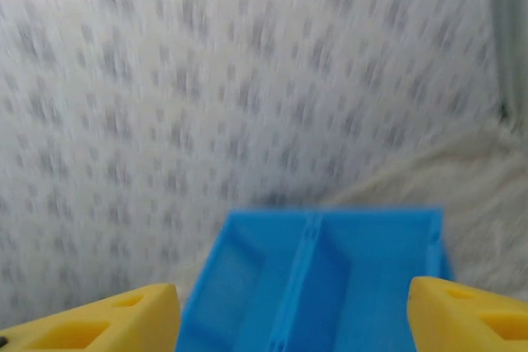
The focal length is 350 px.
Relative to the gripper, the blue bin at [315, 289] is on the right.
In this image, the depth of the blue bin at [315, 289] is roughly 0.413 m.
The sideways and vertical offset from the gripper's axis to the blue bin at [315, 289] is 0.031 m right and 0.239 m down.
